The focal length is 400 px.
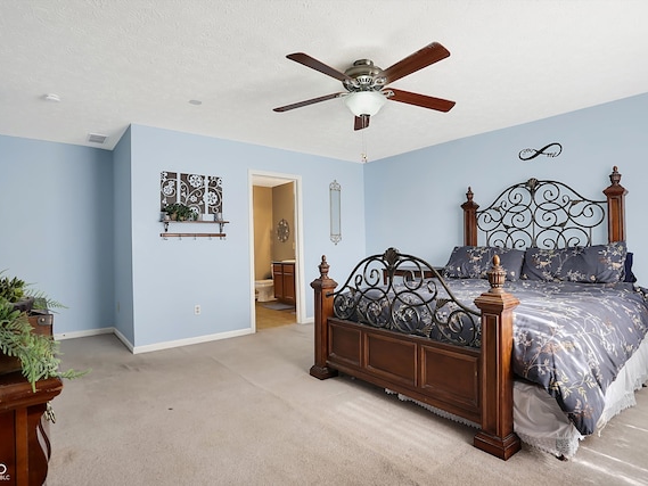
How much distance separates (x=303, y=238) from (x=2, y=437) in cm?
498

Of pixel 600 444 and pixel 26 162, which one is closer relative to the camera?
pixel 600 444

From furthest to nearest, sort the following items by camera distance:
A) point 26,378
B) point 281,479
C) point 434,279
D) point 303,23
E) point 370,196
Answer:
point 370,196 > point 434,279 > point 303,23 > point 281,479 > point 26,378

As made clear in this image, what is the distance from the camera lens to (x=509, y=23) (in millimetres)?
2411

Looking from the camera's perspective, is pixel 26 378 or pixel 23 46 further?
pixel 23 46

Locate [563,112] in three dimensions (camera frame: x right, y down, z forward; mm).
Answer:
(2479, -1357, 4061)

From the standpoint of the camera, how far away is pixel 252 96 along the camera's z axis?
357cm

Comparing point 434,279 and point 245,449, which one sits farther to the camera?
point 434,279

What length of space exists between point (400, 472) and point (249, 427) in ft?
3.30

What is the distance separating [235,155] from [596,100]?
156 inches

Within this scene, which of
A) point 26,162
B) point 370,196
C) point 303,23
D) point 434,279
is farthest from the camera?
point 370,196

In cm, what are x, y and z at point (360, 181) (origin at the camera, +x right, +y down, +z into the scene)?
(60, -101, 653)

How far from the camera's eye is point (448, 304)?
264 cm

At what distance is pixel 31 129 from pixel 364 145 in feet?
12.7

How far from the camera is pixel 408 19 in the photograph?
2.36m

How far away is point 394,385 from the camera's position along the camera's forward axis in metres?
2.77

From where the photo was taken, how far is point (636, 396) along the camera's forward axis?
2.81 meters

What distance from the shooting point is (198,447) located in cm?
230

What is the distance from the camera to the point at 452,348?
94.1 inches

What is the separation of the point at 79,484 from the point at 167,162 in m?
3.37

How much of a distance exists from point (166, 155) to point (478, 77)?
3.33 meters

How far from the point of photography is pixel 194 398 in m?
3.03

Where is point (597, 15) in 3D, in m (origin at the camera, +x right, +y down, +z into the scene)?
(1.63, -1.35, 2.32)
